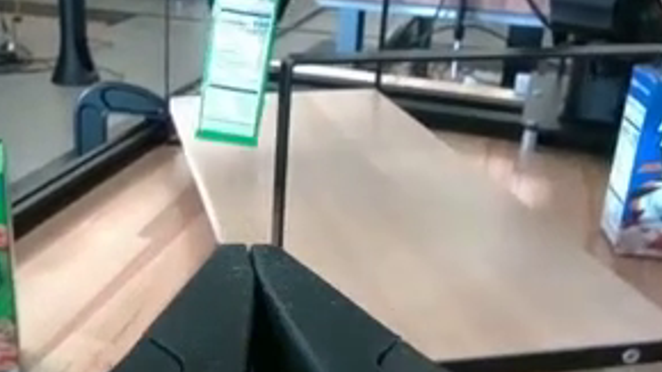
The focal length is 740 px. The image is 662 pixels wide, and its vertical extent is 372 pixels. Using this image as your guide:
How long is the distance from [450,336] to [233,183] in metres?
0.19

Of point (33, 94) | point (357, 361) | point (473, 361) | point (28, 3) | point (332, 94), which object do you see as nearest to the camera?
point (357, 361)

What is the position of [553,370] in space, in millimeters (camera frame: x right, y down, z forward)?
(97, 82, 360)

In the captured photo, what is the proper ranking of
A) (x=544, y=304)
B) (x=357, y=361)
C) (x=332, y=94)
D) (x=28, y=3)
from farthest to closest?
(x=28, y=3), (x=332, y=94), (x=544, y=304), (x=357, y=361)

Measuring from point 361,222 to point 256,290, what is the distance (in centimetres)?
36.4

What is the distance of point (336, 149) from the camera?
0.57 metres

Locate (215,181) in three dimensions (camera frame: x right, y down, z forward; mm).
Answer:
(-79, -3, 494)

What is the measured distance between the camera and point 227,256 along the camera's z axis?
10.0 centimetres

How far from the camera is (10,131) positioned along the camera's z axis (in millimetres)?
3159

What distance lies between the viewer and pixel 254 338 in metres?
0.09

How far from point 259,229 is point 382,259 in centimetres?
7.3

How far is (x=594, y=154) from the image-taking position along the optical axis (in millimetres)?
731

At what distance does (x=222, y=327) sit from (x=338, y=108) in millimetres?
589

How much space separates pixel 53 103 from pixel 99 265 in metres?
3.35

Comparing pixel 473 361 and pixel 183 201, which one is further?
pixel 183 201

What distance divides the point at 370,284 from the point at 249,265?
0.30 m

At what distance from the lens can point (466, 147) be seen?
73.3 cm

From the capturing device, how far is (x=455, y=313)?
0.37 metres

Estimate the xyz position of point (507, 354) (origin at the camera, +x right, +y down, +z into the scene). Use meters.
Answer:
(0.075, 0.074, 0.348)

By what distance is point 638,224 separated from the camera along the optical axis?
1.777 ft

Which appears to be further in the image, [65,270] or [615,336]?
[65,270]

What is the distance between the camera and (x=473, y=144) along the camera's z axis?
73.4cm

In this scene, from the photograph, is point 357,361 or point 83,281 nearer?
point 357,361
